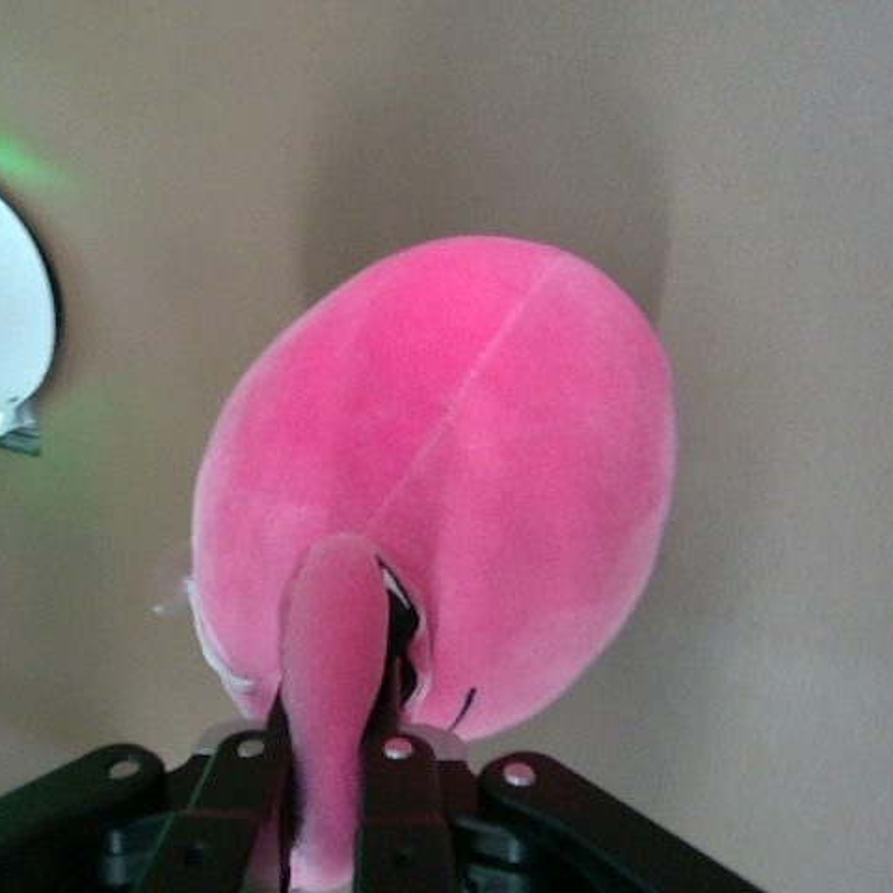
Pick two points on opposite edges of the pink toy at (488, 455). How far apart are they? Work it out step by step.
Real size ≈ 14.8 cm
Opposite edges: (225, 684), (645, 319)
Size in the image = √((645 - 225)² + (684 - 319)²) = 556 px
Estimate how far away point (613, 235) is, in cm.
27.8
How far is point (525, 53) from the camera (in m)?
0.272
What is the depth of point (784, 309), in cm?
26.0
